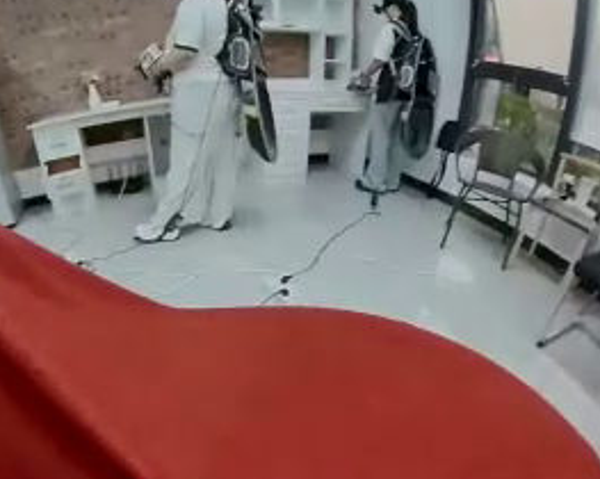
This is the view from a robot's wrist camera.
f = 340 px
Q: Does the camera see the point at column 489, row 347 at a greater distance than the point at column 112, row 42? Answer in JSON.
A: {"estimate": false}
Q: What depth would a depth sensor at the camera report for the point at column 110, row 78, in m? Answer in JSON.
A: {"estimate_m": 2.59}
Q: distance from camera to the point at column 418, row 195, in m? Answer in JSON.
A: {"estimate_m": 3.02}
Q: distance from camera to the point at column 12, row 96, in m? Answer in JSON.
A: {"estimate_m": 2.22}
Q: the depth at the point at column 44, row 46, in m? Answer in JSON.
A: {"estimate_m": 2.24}
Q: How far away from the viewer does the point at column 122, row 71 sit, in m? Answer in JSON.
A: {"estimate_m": 2.61}
